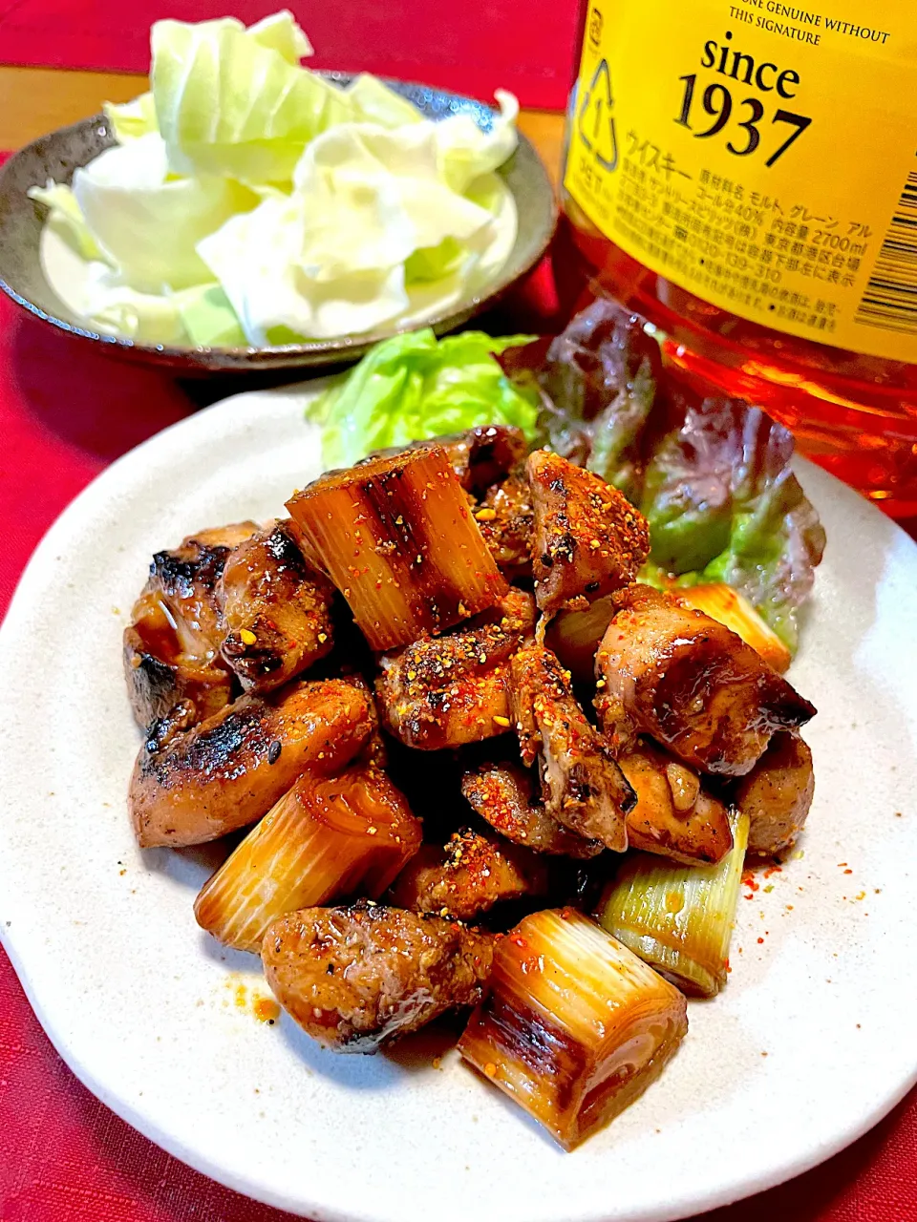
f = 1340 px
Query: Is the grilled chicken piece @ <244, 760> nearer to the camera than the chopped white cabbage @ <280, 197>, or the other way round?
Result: grilled chicken piece
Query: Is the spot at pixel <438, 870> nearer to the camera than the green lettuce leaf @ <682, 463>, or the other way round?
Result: spot at pixel <438, 870>
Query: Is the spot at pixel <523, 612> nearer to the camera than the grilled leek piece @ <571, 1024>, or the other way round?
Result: grilled leek piece @ <571, 1024>
